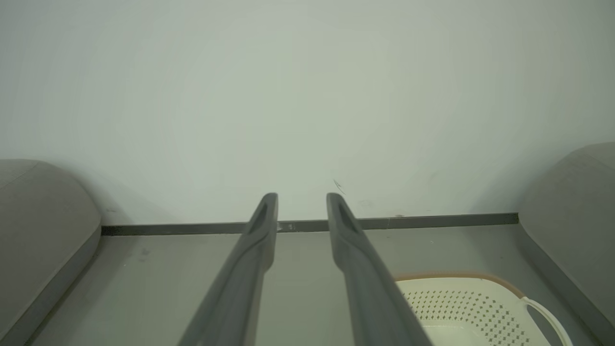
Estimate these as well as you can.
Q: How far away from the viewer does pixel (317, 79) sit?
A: About 52.3 cm from the camera.
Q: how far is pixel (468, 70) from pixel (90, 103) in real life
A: Just about 89.9 cm.
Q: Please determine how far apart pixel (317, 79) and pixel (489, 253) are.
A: The distance is about 66.8 cm.
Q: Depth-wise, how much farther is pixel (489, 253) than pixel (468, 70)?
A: Close to 14.4 cm.
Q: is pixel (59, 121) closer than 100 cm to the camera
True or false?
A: True.
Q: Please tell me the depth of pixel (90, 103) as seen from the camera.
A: Maybe 57.0 cm.
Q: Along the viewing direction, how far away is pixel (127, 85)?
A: About 54.4 cm from the camera.
